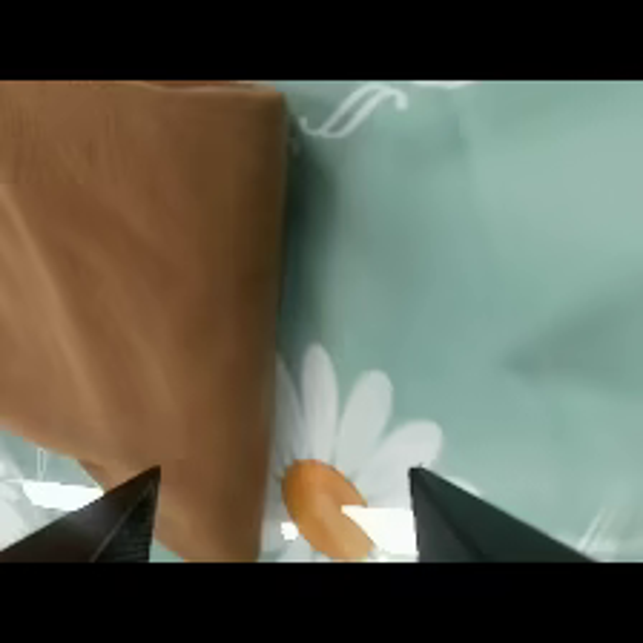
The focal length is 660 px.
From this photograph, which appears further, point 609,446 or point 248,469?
point 248,469

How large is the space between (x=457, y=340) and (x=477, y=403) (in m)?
0.019

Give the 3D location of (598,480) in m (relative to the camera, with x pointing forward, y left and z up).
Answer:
(0.170, -0.082, -0.032)

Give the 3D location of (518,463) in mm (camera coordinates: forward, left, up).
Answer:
(184, -67, -30)

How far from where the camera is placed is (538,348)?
6.61 inches

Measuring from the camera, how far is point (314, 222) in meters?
0.200

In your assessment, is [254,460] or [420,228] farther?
[254,460]

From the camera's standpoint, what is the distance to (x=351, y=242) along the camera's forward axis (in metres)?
0.193

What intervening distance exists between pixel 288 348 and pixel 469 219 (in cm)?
8.2

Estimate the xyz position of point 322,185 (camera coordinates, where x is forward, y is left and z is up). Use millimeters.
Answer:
(193, -13, 50)

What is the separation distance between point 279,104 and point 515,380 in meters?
0.100

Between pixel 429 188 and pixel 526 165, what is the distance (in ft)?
0.083

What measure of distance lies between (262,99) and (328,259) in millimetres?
50

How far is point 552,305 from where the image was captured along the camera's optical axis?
6.35 inches

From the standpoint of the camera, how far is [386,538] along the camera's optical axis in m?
0.231

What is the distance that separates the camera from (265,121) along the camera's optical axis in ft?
0.610

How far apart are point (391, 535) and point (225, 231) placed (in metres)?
0.118

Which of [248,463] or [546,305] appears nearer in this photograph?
[546,305]

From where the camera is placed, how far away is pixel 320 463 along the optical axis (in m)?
0.239

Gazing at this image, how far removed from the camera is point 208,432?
0.804 ft

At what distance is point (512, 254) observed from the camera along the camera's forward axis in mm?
163
